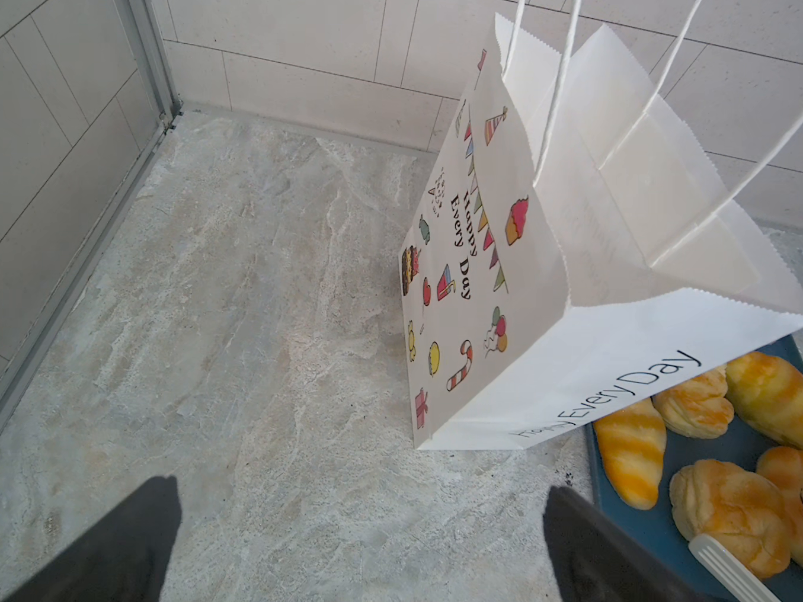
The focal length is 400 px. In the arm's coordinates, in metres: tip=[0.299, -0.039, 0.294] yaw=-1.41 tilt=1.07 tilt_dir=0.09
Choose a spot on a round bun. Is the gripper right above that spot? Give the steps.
Round bun: at (730, 511)
Where the gripper would land: (314, 544)
Gap right in the picture ~ 0.368 m
Gap up in the picture ~ 0.017 m
Picture right, in the arm's axes = (cos(yaw), sin(yaw)) = (cos(-1.41), sin(-1.41)) = (0.160, -0.987)
Picture up, in the arm's axes = (-sin(yaw), cos(yaw)) = (0.987, 0.160)
Move = gap right * picture right + gap up * picture up = 0.368 * (0.160, -0.987) + 0.017 * (0.987, 0.160) = (0.076, -0.360) m
Goal = tip + move = (0.299, -0.039) + (0.076, -0.360) = (0.375, -0.399) m
Distance to move = sqrt(0.076**2 + (-0.360)**2) = 0.368 m
Lined up (within 0.02 m)? 0.368 >= 0.02, so no
